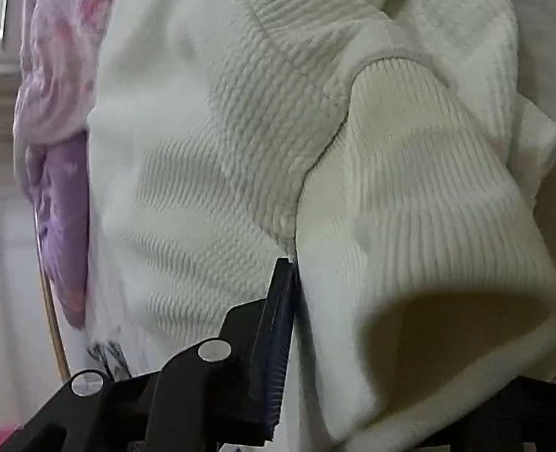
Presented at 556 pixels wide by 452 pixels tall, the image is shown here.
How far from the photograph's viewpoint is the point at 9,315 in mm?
2269

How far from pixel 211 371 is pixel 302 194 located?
57 mm

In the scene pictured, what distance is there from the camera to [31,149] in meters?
1.16

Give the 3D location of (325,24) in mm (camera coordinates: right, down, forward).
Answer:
(13, -58, 112)

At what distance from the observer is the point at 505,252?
0.237ft

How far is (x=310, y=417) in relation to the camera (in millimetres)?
104

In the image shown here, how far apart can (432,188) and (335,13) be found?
65 mm

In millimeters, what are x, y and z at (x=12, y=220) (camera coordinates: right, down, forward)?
(-2080, 29, 2814)

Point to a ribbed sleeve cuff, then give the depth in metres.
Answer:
(432, 216), 0.079 metres

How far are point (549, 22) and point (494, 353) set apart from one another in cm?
11.0

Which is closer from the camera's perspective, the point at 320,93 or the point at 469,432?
the point at 469,432

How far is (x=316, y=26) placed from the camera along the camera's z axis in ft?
0.37

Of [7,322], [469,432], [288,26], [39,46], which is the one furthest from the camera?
[7,322]

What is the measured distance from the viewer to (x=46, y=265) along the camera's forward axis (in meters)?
1.20

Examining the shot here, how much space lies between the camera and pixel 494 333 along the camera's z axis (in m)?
0.08

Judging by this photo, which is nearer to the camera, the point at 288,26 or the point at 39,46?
the point at 288,26

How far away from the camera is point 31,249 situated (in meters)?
2.72

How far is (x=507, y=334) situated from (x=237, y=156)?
0.286ft
